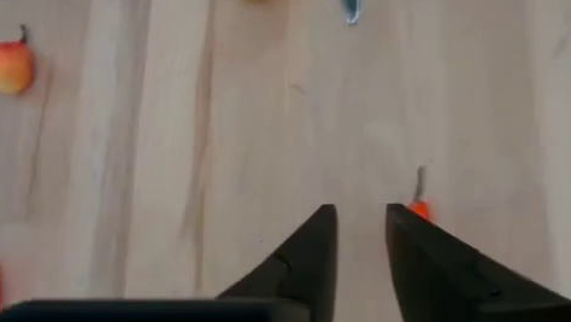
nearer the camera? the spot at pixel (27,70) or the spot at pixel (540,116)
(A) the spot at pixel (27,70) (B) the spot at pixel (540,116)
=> (B) the spot at pixel (540,116)
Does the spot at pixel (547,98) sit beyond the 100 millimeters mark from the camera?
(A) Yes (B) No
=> (A) Yes
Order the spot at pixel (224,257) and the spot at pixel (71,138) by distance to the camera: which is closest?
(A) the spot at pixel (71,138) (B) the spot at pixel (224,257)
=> (B) the spot at pixel (224,257)
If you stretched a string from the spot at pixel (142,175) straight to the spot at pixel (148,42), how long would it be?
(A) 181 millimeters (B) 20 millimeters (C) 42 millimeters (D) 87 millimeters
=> (D) 87 millimeters
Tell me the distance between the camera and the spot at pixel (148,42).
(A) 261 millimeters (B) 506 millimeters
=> (A) 261 millimeters
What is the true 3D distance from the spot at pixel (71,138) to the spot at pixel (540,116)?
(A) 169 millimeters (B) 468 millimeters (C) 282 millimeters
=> (C) 282 millimeters
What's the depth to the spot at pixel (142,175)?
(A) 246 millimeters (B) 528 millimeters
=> (A) 246 millimeters
